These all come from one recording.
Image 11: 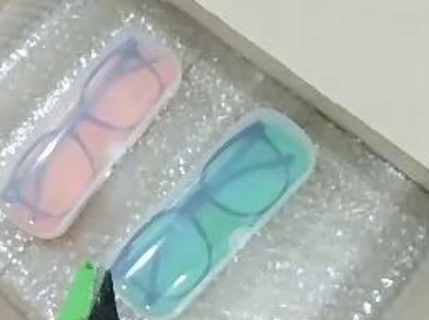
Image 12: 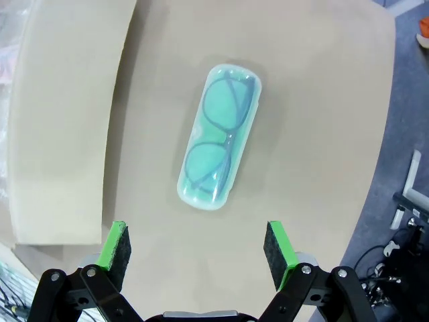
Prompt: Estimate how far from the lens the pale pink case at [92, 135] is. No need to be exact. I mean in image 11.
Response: Roughly 432 millimeters

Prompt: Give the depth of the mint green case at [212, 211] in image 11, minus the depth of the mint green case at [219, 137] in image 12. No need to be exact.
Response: 122 millimeters

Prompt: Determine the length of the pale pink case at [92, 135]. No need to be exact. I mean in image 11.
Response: Roughly 173 millimeters

